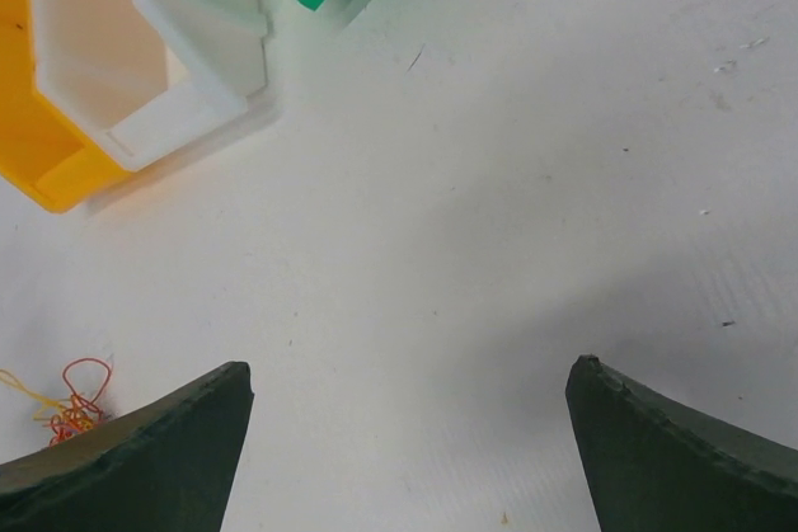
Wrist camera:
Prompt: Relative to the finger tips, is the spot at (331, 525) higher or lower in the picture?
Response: lower

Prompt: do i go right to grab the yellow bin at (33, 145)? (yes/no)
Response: no

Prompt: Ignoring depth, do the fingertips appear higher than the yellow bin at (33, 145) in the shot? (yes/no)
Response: no

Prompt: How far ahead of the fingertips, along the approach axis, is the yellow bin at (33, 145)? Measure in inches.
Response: 10.6 in

